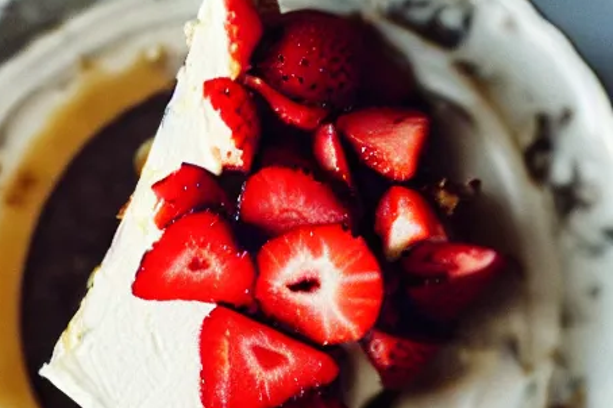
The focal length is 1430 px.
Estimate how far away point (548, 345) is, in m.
0.349
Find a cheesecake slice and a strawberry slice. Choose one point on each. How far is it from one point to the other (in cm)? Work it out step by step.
Cheesecake slice: at (269, 253), depth: about 31.8 cm
Strawberry slice: at (253, 368), depth: about 32.3 cm
Difference across the image: about 2.6 cm
Depth difference = 32.3 - 31.8 = 0.5 cm
Straight-line distance = sqrt(difference across the image^2 + depth difference^2) = sqrt(2.6^2 + 0.5^2) = 2.6 cm
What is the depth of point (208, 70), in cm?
33.5
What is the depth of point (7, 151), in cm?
37.5
